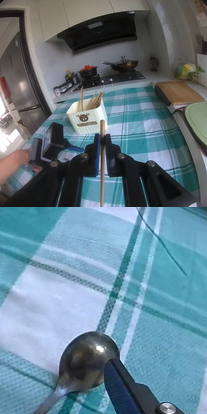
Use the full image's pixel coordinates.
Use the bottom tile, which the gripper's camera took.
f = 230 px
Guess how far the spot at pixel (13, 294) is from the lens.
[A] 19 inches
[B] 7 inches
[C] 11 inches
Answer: B
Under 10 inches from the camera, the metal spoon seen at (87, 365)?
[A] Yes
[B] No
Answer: A
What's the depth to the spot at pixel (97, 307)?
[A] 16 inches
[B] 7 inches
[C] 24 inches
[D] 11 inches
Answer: B
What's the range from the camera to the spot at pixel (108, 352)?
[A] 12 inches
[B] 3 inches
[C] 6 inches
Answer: C
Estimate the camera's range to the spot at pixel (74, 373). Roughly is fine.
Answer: 6 inches
